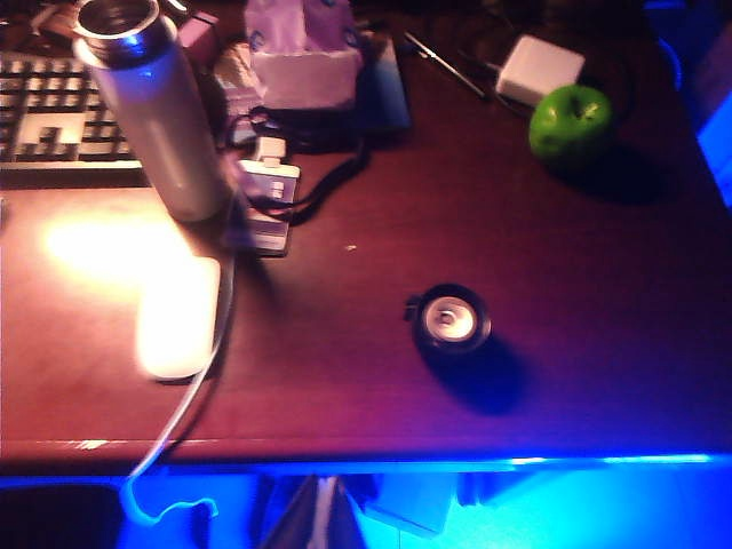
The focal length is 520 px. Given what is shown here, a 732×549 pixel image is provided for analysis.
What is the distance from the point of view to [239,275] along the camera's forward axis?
1.571 ft

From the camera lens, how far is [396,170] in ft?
1.78

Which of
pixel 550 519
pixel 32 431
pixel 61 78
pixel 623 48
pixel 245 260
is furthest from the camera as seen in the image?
pixel 550 519

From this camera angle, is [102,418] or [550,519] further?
[550,519]

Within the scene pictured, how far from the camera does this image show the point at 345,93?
535 millimetres

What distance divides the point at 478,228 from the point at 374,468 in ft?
0.80

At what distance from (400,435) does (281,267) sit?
0.19m

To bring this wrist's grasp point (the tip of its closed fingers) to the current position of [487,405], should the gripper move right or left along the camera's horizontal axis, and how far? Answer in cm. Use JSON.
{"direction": "right", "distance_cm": 10.0}

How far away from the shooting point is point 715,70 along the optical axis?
0.64 m

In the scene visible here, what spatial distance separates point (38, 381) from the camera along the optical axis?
0.43 metres

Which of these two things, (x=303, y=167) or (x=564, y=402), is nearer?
(x=564, y=402)

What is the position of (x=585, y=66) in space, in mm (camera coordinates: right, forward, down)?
(250, 624, -250)

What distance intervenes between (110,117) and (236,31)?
20.6 cm

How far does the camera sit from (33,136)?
51.9 centimetres

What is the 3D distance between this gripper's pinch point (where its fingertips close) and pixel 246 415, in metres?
0.34

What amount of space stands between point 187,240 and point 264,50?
0.20 metres

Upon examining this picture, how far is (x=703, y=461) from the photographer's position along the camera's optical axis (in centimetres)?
41.2

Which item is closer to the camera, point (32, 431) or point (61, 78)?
point (32, 431)

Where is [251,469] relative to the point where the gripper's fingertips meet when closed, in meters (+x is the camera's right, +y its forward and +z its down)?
(-0.090, 0.320, 0.116)

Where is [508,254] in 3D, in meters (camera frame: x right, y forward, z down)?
(0.126, 0.495, -0.020)

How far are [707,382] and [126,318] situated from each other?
1.630ft

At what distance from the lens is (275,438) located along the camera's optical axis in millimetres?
408

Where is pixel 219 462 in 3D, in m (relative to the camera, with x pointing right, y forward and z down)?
(-0.122, 0.406, 0.146)

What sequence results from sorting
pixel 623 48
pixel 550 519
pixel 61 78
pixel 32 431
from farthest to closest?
pixel 550 519, pixel 623 48, pixel 61 78, pixel 32 431

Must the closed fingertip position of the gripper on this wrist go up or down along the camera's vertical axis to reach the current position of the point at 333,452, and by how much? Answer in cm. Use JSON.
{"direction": "down", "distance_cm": 10.0}

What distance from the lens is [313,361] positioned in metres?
0.44

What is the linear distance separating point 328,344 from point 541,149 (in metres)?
0.29
